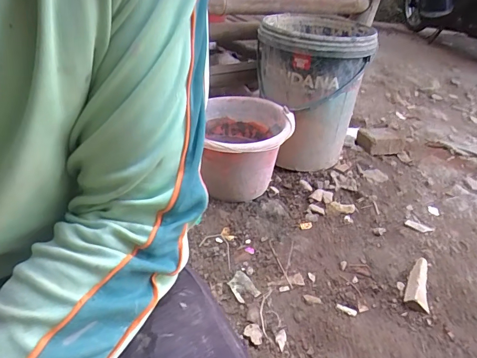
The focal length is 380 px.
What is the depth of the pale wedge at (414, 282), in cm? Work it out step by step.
Edges: (421, 257), (423, 312)
Real size: about 11.3 cm
Size in pixels = sqrt((423 - 421)^2 + (312 - 257)^2) = 55 px
Distance = focal length * real size / size in pixels = 380 * 11.3 / 55 = 78.1 cm
